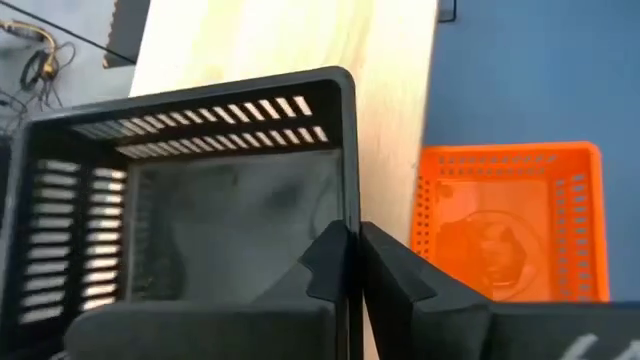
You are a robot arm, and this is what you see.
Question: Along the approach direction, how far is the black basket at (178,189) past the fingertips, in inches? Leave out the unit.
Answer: 2.5

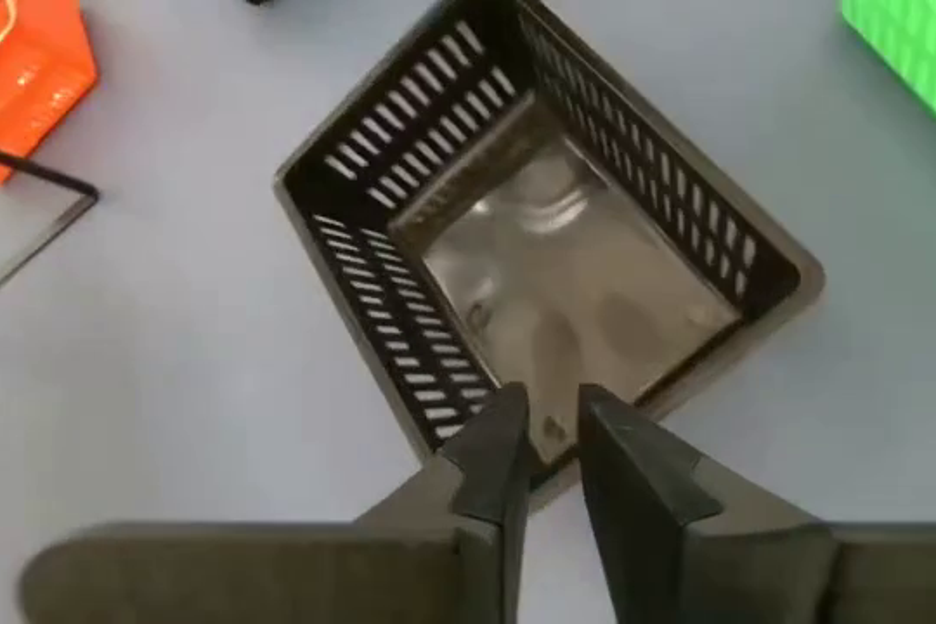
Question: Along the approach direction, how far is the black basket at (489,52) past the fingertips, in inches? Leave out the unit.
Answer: 5.3

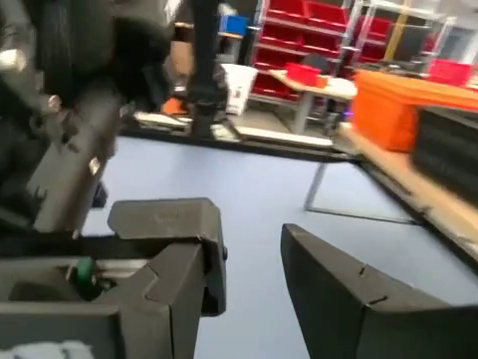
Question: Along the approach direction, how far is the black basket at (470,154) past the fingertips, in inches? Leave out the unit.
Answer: 5.5

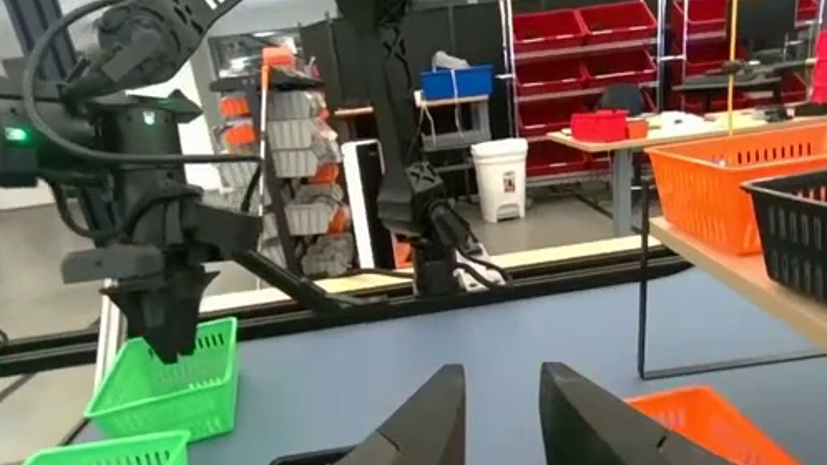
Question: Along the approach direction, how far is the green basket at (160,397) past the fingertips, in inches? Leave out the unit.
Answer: 10.1

